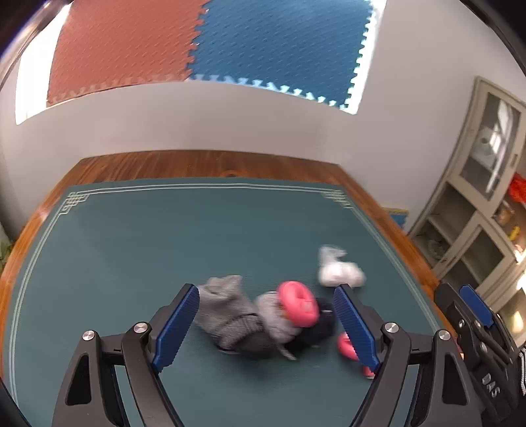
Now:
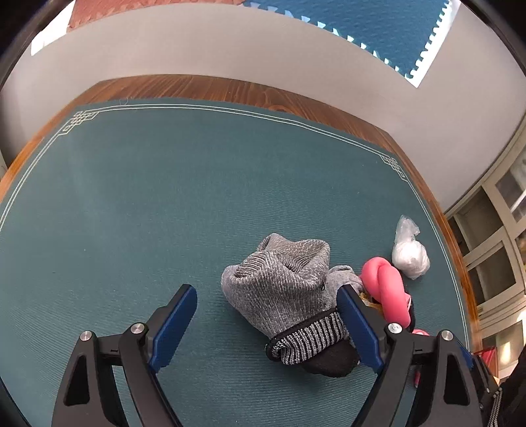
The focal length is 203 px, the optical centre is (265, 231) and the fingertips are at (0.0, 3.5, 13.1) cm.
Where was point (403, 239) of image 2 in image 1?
[325, 263]
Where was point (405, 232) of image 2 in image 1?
[326, 257]
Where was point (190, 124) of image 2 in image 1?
[159, 201]
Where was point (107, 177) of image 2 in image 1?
[106, 248]
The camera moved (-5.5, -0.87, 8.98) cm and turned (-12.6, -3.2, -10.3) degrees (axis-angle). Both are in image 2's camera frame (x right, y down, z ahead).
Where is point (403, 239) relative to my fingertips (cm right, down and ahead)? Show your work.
In image 1: (325, 263)
Lens distortion: too large to triangulate
Estimated depth: about 18.5 cm
Right of the camera: about 15.2 cm
Down from the camera: about 0.9 cm
Offset = (right, down, depth) - fingertips = (15.2, 0.9, 18.5) - (0.0, 3.5, 13.1) = (15.2, -2.6, 5.4) cm
Would closing now pinch that exact spot? no
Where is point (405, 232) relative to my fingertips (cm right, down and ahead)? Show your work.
In image 1: (326, 257)
Lens distortion: too large to triangulate
Estimated depth: about 18.4 cm
Right of the camera: about 15.4 cm
Down from the camera: about 0.2 cm
Offset = (right, down, depth) - fingertips = (15.4, 0.2, 18.4) - (0.0, 3.5, 13.1) = (15.4, -3.3, 5.3) cm
Would closing now pinch that exact spot? no
